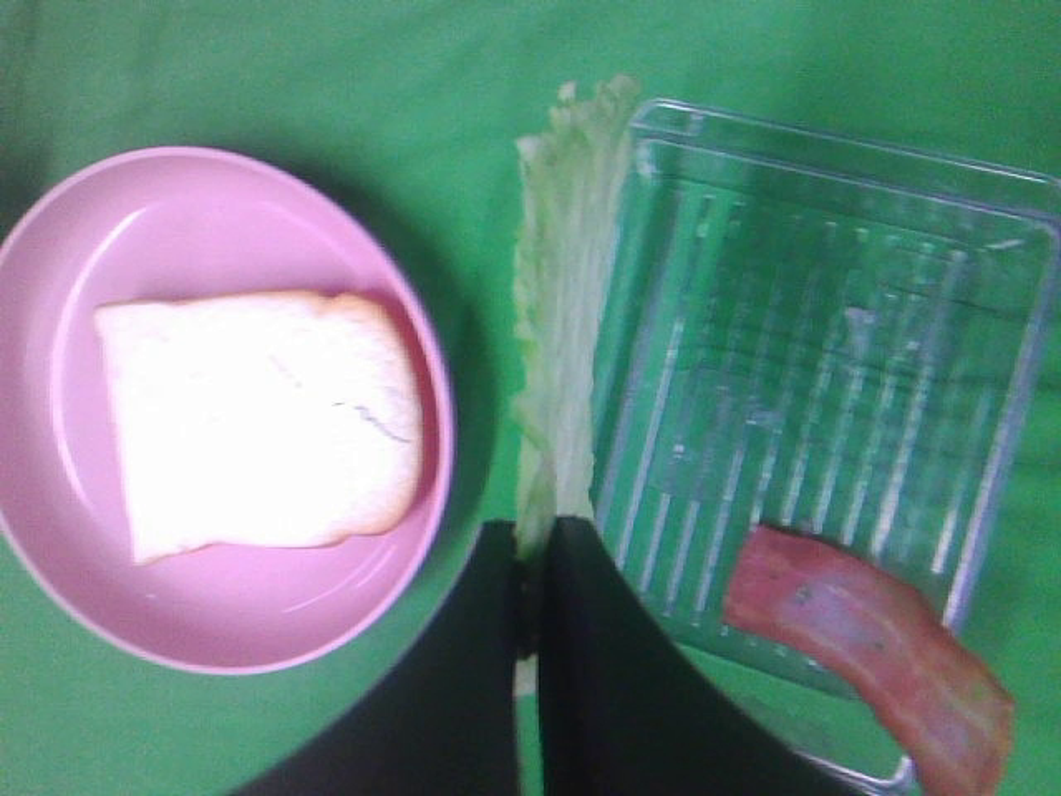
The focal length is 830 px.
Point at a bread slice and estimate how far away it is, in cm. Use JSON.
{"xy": [267, 413], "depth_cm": 32.2}
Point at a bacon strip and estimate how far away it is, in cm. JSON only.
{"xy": [798, 592], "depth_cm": 30.3}
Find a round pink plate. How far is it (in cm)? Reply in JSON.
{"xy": [171, 223], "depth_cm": 34.0}
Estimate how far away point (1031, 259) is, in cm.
28.5
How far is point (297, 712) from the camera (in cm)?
35.6
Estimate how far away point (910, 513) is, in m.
0.300
